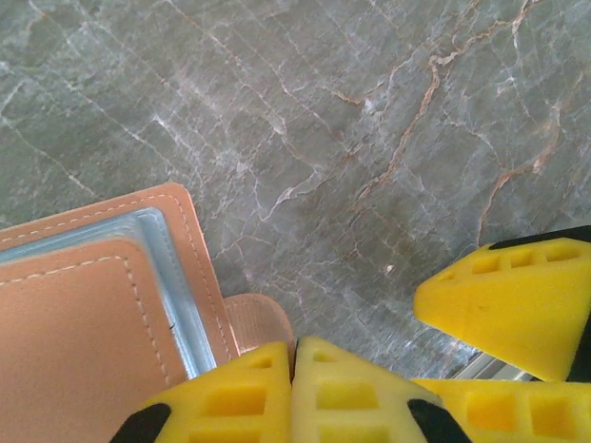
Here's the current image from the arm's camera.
Prompt: Is point [567, 143] at a shallower depth than point [82, 370]? (yes/no)
Response: no

Prompt: Is it the case that point [15, 162] is closer to the camera than point [470, 350]? (yes/no)
Response: yes

Prompt: How much farther away does point [389, 281] sit than point [242, 107]?
Response: about 0.041 meters

